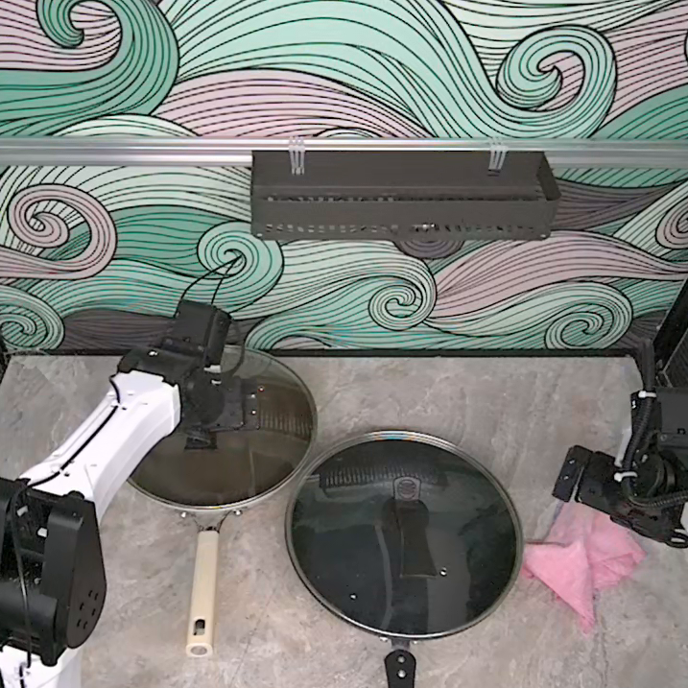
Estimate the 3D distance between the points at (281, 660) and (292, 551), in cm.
13.9
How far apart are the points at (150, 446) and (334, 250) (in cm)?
58.0
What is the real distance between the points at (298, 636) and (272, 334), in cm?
55.4
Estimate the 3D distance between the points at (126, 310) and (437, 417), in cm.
56.5
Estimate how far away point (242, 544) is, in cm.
99.8
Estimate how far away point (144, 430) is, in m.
0.63
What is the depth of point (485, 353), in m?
1.26
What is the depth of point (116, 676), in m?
0.88
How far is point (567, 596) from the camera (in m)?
0.91
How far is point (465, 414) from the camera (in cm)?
116.1
